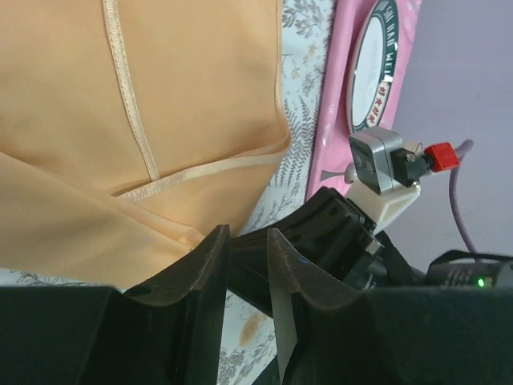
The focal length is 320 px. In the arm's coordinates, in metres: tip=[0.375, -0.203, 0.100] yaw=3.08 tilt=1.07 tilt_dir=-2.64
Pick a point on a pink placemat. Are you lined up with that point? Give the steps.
Pink placemat: pixel (332, 151)
Where the gripper would land, going straight down: (138, 198)
Gap right in the picture: about 0.298 m
Gap up in the picture: about -0.034 m, ignoring height (the point only appears above the landing spot because of the viewpoint)
Picture right, in the arm's axes = (cos(yaw), sin(yaw)) = (cos(3.08), sin(3.08)) = (-0.998, 0.062)
Picture up, in the arm's axes = (-sin(yaw), cos(yaw)) = (-0.062, -0.998)
Move = gap right * picture right + gap up * picture up = 0.298 * (-0.998, 0.062) + (-0.034) * (-0.062, -0.998) = (-0.295, 0.052) m
New position = tip + move = (0.375, -0.203) + (-0.295, 0.052) = (0.080, -0.151) m
Length of the move = sqrt((-0.295)^2 + 0.052^2) = 0.300 m
Lined up (within 0.02 m)? 0.300 >= 0.02, so no
